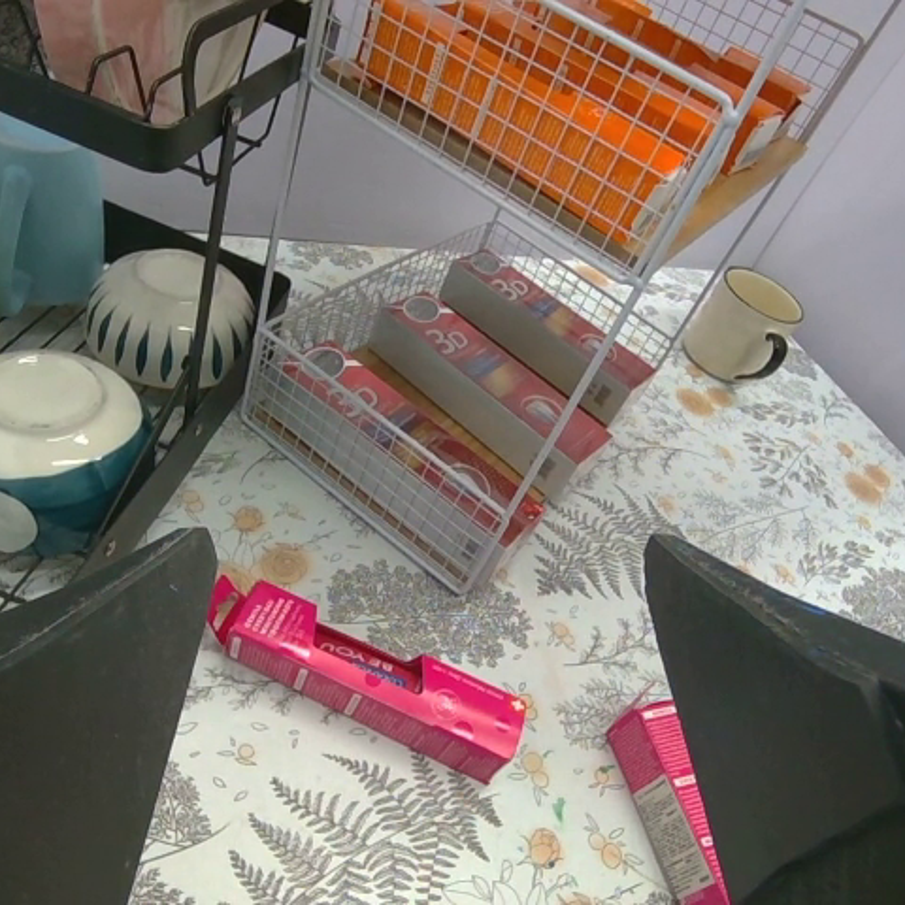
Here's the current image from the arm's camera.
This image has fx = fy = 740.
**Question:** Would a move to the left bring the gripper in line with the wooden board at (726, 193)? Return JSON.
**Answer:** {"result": false}

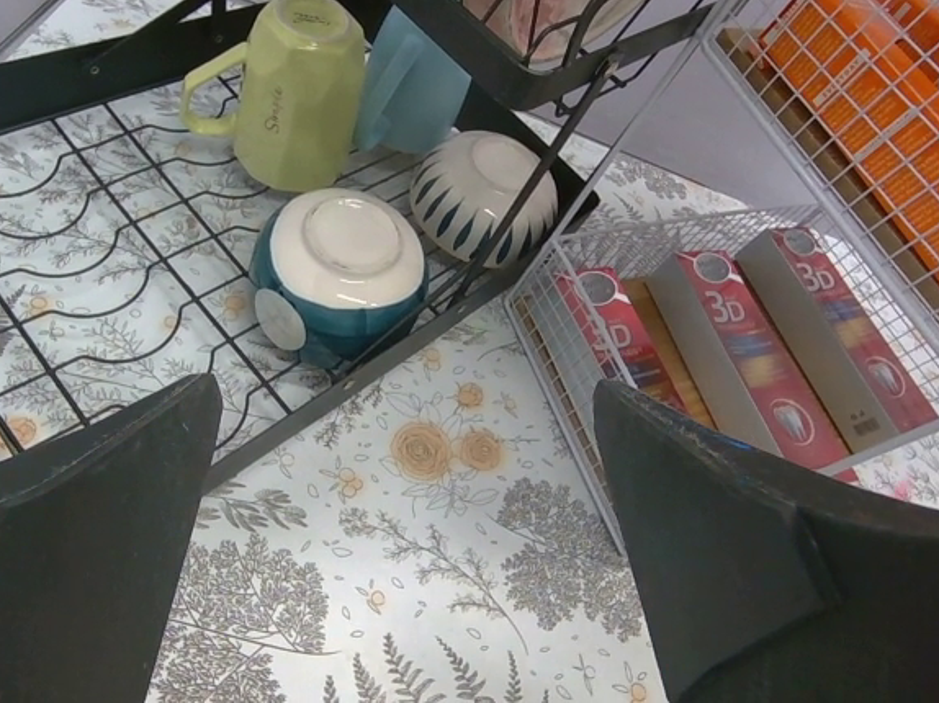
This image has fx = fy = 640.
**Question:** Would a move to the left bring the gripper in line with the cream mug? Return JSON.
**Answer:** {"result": true}

